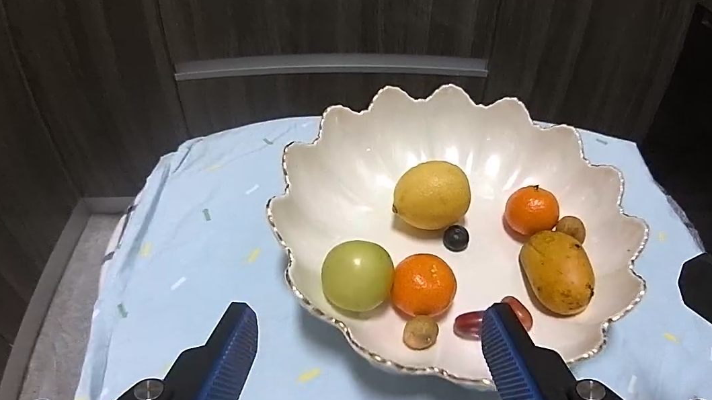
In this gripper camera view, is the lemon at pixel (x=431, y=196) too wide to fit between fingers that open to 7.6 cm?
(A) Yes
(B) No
(B)
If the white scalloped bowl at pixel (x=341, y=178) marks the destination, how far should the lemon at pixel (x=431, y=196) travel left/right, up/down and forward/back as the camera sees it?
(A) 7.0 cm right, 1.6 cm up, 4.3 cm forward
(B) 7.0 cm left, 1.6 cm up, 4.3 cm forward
(B)
